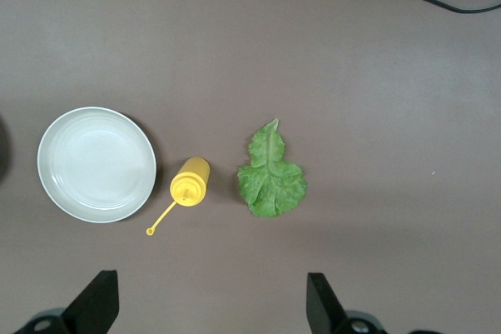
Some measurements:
If the arm on the image's left takes whichever of the two is further left, which does it take, the yellow squeeze bottle seen at (189,182) or the leaf?
the yellow squeeze bottle
Scanning the image from right to left, is the leaf passed before the yellow squeeze bottle seen at (189,182)?
yes
